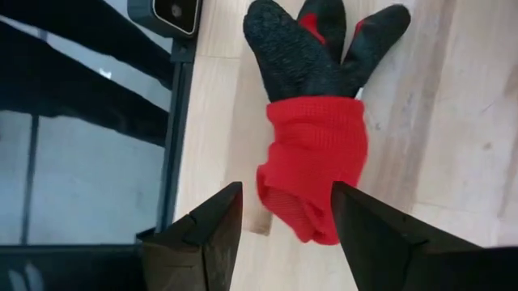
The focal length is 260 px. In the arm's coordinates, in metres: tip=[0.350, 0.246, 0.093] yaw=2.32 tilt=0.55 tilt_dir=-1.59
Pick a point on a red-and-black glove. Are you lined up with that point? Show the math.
Red-and-black glove: pixel (317, 152)
Where the gripper would land: (305, 184)
Gap right in the image ~ 0.006 m
Gap up in the image ~ 0.017 m
Image right, in the arm's axes = (cos(yaw), sin(yaw)) = (cos(2.32), sin(2.32)) = (-0.681, 0.732)
Image up, in the arm's axes = (-sin(yaw), cos(yaw)) = (-0.732, -0.681)
Move = gap right * image right + gap up * image up = 0.006 * (-0.681, 0.732) + 0.017 * (-0.732, -0.681) = (-0.017, -0.007) m
Goal = tip + move = (0.350, 0.246) + (-0.017, -0.007) = (0.333, 0.239) m
Distance to move = sqrt((-0.017)**2 + (-0.007)**2) = 0.018 m
Lined up (within 0.02 m)? 0.018 < 0.02, so yes
